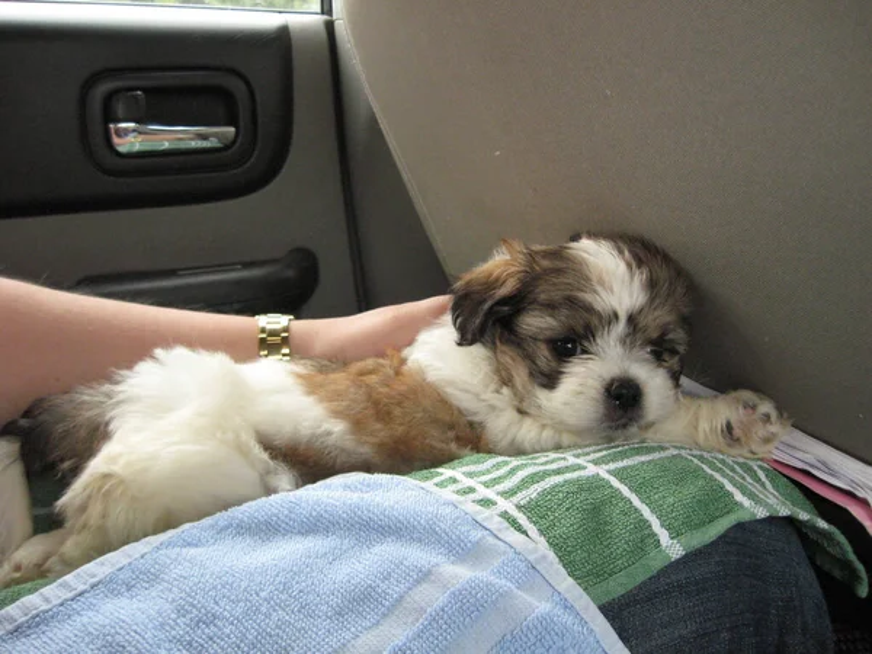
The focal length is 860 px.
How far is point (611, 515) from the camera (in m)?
0.34
